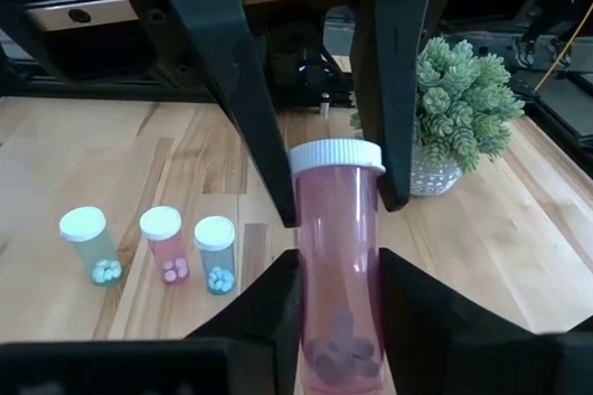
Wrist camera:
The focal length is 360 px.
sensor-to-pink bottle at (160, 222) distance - 25 cm.
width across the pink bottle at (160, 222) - 2 cm.
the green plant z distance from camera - 30 cm.
